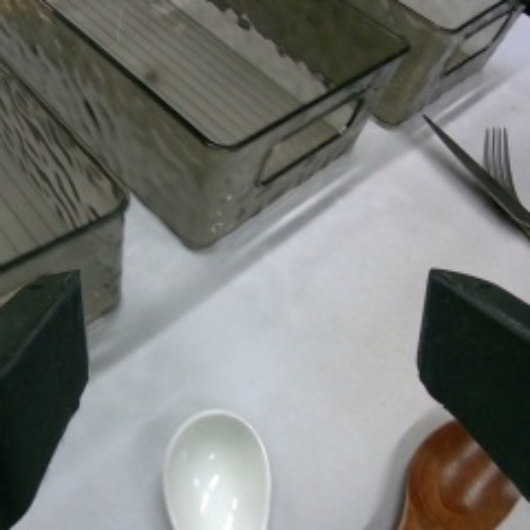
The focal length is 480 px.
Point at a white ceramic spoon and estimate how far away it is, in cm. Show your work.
Position in the image: (217, 473)
Edge pixels: (164, 469), (270, 469)
Size in pixels = 270 - 164 = 106 px
Physical size ~ 4.2 cm
Distance from the camera = focal length * physical size / size in pixels = 480 * 4.2 / 106 = 19.0 cm
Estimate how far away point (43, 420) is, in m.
0.08
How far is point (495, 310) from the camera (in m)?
0.08
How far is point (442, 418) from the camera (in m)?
0.23
